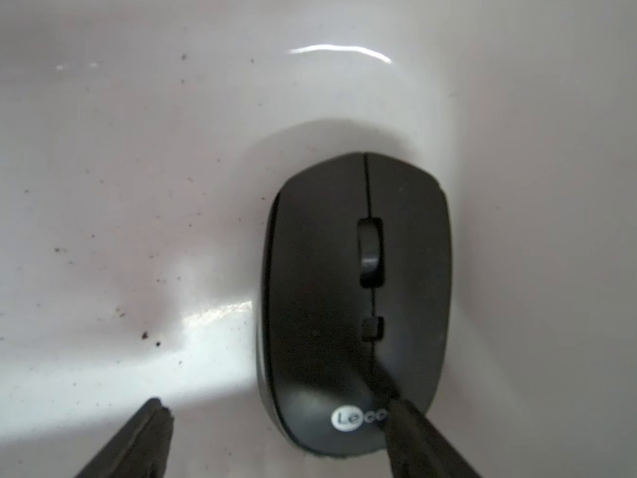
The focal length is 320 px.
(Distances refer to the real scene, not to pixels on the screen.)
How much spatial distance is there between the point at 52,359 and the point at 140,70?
87 mm

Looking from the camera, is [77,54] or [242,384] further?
[242,384]

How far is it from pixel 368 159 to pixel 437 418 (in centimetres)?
9.4

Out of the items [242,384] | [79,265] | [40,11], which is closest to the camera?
[40,11]

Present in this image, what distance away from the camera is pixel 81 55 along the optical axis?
0.221ft

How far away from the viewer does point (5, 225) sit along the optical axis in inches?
2.95

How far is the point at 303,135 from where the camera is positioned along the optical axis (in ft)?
0.293

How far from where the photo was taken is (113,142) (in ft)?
0.250

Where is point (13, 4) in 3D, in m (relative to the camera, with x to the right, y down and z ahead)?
(-0.067, -0.048, 0.061)

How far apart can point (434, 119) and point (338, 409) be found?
0.082 m

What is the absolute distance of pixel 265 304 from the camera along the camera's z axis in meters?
0.084

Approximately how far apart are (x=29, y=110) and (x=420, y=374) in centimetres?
12.1

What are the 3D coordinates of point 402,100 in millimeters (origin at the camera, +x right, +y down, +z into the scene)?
(23, -37, 93)

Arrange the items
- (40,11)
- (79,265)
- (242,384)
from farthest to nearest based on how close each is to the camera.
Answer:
(242,384), (79,265), (40,11)

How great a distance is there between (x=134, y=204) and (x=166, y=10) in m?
0.046

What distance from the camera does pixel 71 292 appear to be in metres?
0.085

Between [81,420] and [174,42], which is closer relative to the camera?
[174,42]

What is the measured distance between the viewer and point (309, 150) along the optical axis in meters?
0.091

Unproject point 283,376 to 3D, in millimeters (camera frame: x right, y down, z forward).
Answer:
(-10, 35, 85)

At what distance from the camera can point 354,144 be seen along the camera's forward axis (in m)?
0.094

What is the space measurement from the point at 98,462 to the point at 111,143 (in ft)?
0.231

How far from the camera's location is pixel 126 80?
2.84 inches

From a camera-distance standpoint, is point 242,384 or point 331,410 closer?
point 331,410
